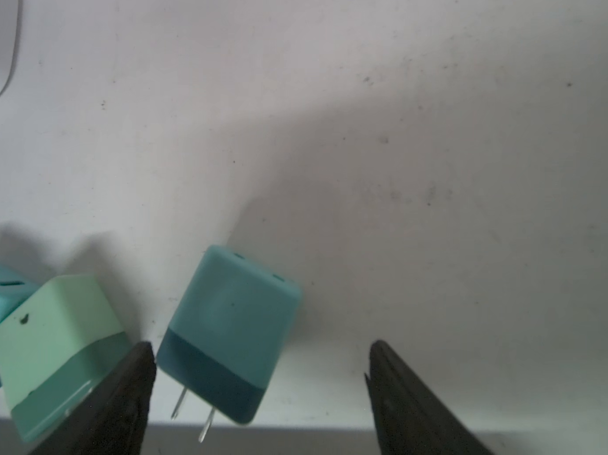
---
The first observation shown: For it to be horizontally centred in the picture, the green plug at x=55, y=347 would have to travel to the right.
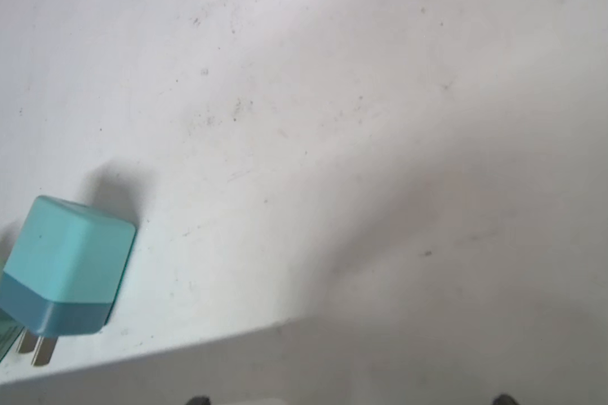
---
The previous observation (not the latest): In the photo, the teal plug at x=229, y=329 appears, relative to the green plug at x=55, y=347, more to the right.
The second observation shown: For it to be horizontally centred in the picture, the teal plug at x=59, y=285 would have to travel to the right.
